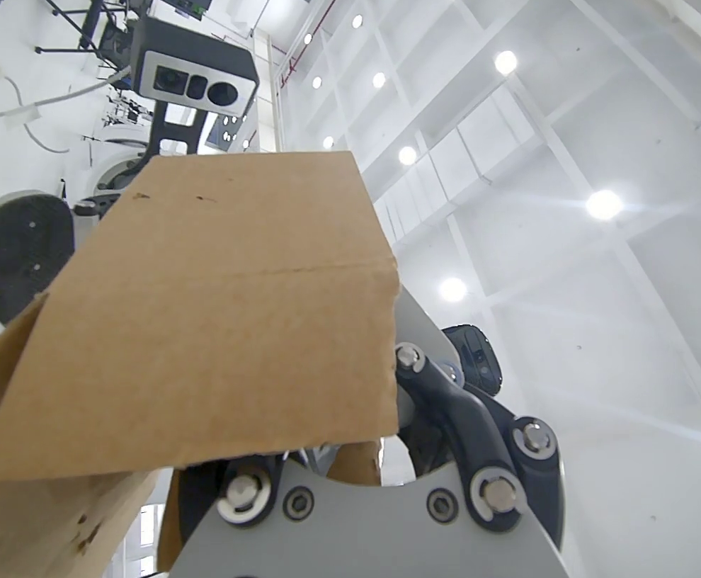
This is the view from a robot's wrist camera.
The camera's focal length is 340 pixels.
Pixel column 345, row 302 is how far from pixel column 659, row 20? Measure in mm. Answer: 5334
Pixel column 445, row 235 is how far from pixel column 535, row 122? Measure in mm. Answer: 1958
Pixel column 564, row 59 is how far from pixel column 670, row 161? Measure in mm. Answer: 1863
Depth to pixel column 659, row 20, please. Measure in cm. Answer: 304.7
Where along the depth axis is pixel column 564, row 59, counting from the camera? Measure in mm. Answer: 3829
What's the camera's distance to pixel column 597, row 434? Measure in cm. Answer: 337.9
